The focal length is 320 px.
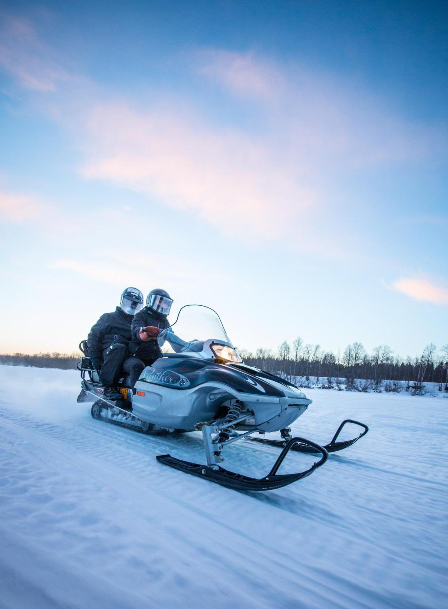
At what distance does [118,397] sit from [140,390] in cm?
98

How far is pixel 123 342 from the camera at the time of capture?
5.09 metres

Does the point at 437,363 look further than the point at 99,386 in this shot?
Yes

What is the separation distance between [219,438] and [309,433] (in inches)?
97.8

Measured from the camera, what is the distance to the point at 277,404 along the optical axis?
9.32 feet

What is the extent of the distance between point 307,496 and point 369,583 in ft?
3.36

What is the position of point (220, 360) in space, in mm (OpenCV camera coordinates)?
(-35, 594, 3346)

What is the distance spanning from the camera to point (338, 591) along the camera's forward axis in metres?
1.39

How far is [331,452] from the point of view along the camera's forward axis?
381cm

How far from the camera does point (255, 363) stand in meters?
55.4

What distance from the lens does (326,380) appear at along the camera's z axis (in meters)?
49.1

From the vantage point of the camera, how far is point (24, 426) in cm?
395

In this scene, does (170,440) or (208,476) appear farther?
(170,440)

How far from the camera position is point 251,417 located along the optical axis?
10.1 feet

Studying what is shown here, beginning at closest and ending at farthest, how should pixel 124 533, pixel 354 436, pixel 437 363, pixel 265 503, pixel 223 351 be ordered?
1. pixel 124 533
2. pixel 265 503
3. pixel 223 351
4. pixel 354 436
5. pixel 437 363

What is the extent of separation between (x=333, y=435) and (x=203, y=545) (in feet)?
12.6

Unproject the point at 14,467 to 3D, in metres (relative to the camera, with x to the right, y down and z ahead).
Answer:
(-1.61, 1.25, 2.43)

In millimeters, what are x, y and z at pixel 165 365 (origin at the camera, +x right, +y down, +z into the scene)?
(-665, 695, 3617)

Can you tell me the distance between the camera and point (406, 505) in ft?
8.01

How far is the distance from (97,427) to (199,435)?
1.42 m

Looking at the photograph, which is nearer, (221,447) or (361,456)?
(221,447)

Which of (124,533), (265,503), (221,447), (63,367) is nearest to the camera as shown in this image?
(124,533)

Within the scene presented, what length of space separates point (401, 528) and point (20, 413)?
5083mm
